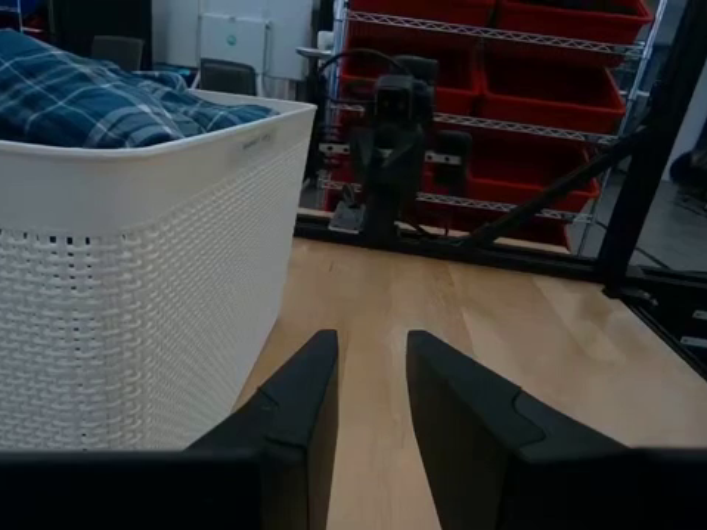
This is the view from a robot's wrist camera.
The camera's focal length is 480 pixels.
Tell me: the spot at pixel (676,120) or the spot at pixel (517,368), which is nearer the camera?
The spot at pixel (517,368).
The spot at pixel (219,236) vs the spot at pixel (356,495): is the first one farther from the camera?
No.
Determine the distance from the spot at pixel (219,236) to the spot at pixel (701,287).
31.4 inches.
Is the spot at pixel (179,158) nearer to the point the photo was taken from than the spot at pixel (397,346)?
Yes.
